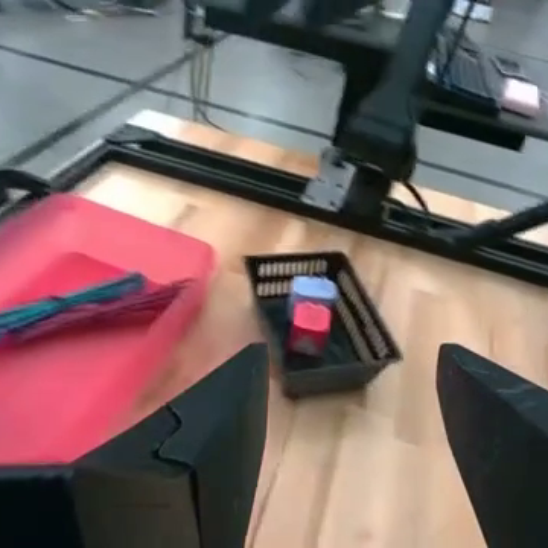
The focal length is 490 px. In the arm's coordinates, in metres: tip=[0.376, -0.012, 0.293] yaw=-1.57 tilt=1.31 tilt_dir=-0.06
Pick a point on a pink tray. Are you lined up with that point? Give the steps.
Pink tray: pixel (32, 373)
Spot straight below the gripper: below the image
Gap right in the image ≈ -0.189 m
Gap up in the image ≈ 0.213 m
Image right, in the arm's axes = (cos(yaw), sin(yaw)) = (cos(-1.57), sin(-1.57)) = (0.001, -1.000)
Image up, in the arm's axes = (-sin(yaw), cos(yaw)) = (1.000, 0.001)
Move = gap right × image right + gap up × image up = -0.189 × (0.001, -1.000) + 0.213 × (1.000, 0.001) = (0.213, 0.189) m
Goal = tip + move = (0.376, -0.012) + (0.213, 0.189) = (0.589, 0.177) m
Distance to move = √(0.213² + 0.189²) = 0.285 m
Lined up (within 0.02 m)? 0.285 ≥ 0.02, so no
